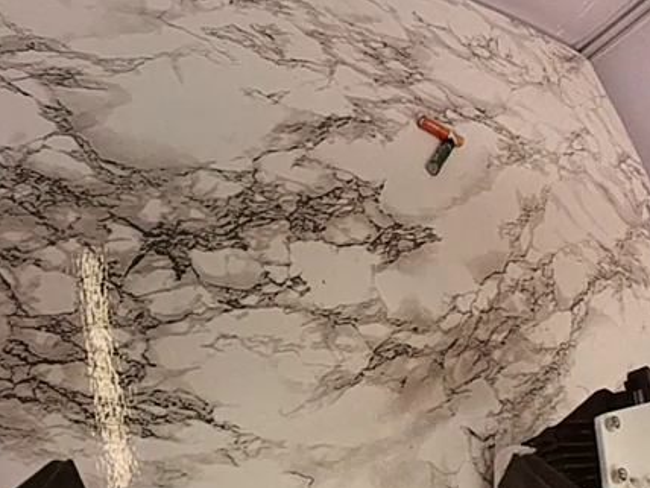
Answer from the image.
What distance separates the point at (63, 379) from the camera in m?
0.198
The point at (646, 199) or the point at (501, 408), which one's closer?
point at (501, 408)
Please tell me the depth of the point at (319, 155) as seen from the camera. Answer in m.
0.331
